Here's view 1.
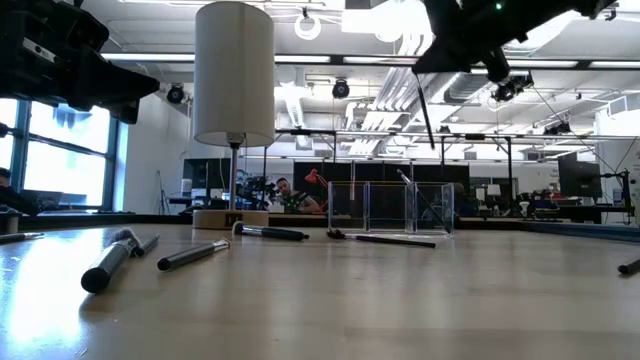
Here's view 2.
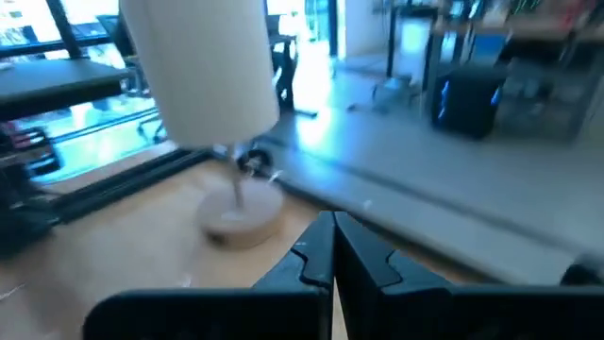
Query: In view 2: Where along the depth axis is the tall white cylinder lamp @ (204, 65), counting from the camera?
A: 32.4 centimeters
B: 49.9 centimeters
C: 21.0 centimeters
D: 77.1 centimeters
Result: A
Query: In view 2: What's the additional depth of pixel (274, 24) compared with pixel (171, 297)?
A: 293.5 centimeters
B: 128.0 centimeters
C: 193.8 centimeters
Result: A
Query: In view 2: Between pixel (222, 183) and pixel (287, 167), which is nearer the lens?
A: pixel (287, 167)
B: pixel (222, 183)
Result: B
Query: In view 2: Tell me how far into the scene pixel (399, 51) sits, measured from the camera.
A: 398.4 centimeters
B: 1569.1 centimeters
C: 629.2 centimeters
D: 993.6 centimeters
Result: A
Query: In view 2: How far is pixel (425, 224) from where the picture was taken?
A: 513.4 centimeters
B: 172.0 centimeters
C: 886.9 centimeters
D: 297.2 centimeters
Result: B
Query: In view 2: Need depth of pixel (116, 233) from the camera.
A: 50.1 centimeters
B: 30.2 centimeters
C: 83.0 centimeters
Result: A
